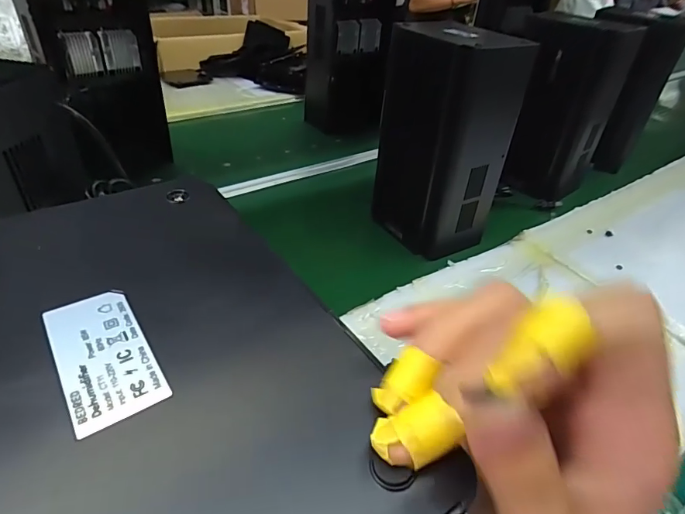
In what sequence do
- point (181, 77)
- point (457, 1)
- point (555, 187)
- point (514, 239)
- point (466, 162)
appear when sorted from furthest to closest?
point (457, 1) → point (181, 77) → point (555, 187) → point (514, 239) → point (466, 162)

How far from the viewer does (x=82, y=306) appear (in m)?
0.149

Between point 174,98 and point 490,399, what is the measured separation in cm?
139.7

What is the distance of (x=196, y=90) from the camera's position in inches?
53.38

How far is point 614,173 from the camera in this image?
116.3 centimetres

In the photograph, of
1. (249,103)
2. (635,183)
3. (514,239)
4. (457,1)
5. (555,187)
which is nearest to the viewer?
(514,239)

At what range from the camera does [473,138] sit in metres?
0.652

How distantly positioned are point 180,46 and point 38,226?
152.6cm

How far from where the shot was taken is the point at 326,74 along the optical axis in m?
1.121

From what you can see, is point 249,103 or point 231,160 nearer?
point 231,160

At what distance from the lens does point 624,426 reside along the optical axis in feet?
0.363

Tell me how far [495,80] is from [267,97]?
0.922 m

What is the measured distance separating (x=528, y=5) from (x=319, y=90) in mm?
835

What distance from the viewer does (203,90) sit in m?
1.370

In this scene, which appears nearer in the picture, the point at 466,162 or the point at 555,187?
the point at 466,162

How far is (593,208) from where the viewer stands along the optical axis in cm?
93.5

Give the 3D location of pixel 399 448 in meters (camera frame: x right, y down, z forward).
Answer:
(0.014, 0.048, 0.110)

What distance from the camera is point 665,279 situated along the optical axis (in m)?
1.065

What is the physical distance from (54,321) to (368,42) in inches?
45.31

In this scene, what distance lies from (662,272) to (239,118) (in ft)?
3.777

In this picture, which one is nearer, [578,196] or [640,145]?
[578,196]

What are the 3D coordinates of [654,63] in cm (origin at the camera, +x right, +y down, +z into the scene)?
(72.0, -44.8, 100.5)

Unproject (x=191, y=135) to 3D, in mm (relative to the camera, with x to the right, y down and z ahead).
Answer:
(-383, -306, 1100)
